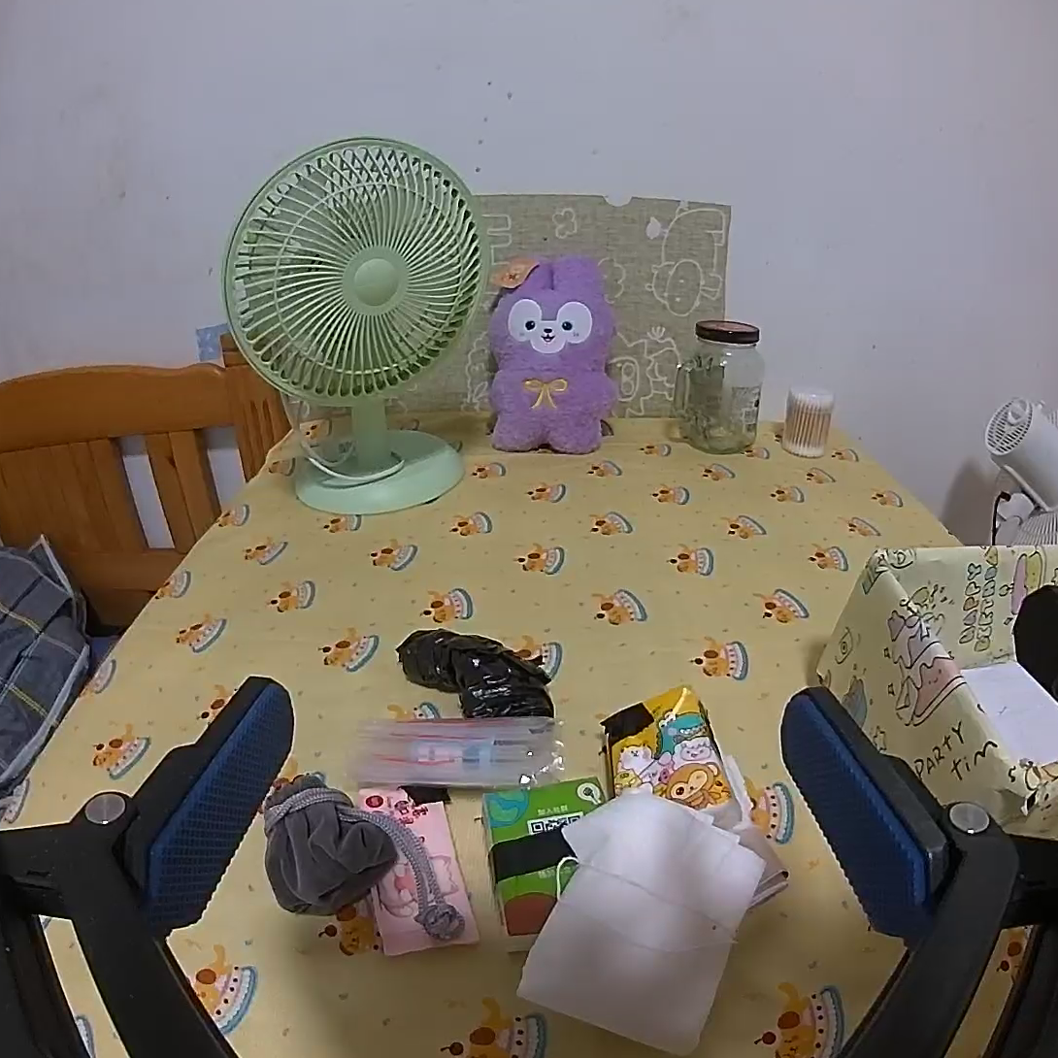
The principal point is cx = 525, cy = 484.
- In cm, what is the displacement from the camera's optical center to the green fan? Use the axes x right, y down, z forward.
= (-13.0, -17.4, 39.0)
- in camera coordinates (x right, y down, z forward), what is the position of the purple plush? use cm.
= (2.0, -19.2, 61.3)
